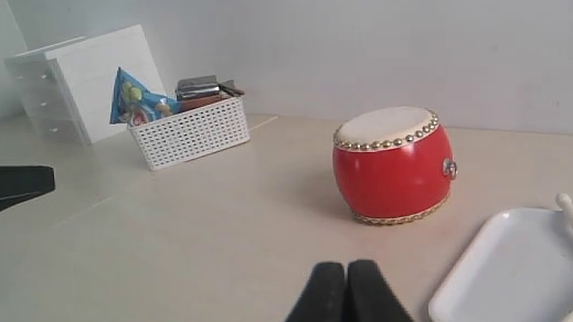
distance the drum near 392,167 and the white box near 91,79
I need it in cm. 100.7 centimeters
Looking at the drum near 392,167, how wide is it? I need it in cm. 13.5 centimeters
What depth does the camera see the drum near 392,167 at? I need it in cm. 57.6 centimeters
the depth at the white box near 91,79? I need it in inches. 52.0 inches
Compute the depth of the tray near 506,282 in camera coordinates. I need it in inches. 18.7 inches
